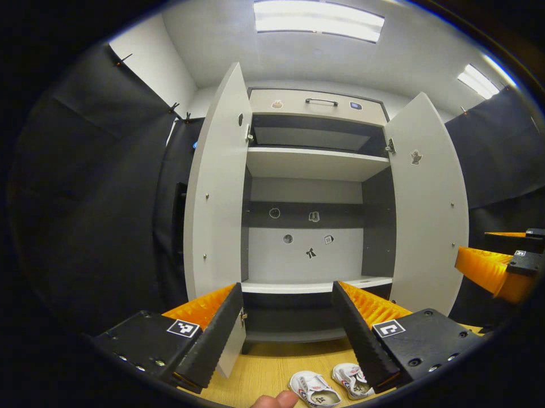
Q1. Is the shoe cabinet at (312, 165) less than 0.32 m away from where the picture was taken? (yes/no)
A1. No.

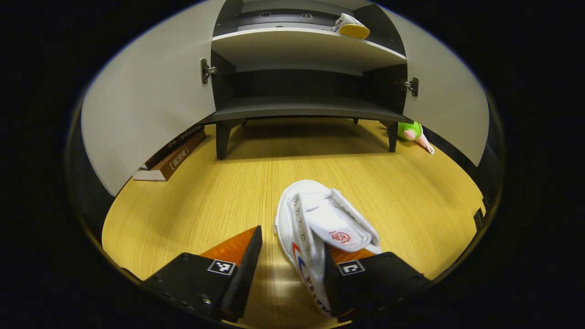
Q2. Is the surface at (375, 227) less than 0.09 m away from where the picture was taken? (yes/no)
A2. No.

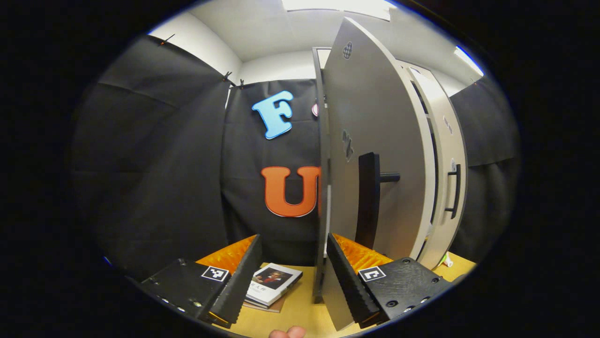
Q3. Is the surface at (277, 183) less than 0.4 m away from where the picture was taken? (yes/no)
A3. No.

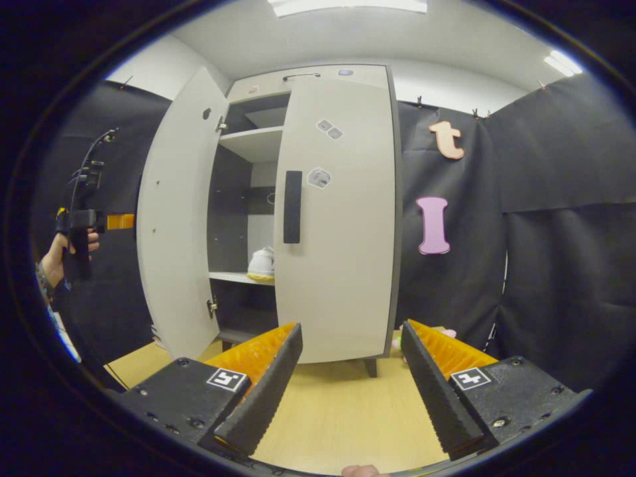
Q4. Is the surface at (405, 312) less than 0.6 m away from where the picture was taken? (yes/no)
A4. No.

